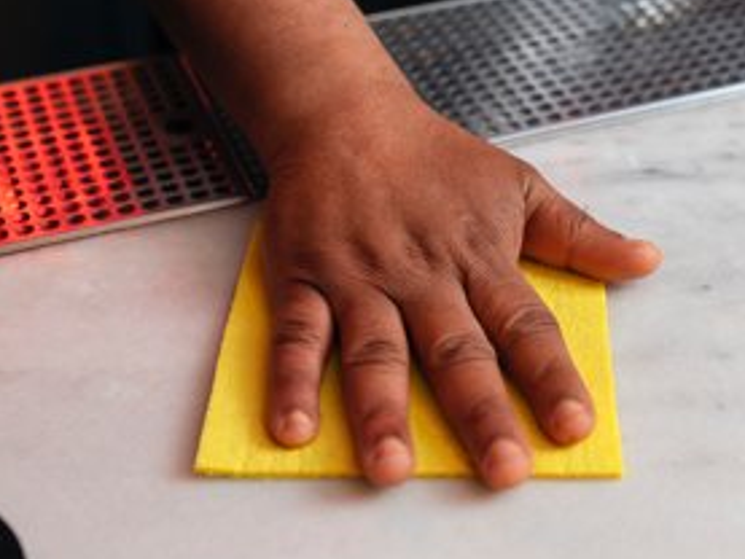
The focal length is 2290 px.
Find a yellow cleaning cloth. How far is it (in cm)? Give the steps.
Pixel: (428, 428)
Edge pixels: (208, 407), (611, 391)
Span in the image = √((611 − 208)² + (407 − 391)²) = 403 px
True span ≈ 14.7 cm
Distance from the camera = focal length × true span / span in the image = 2290 × 14.7 / 403 = 83.5 cm
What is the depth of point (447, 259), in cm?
87.8
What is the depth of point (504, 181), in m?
0.91
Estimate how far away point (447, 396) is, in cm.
83.2
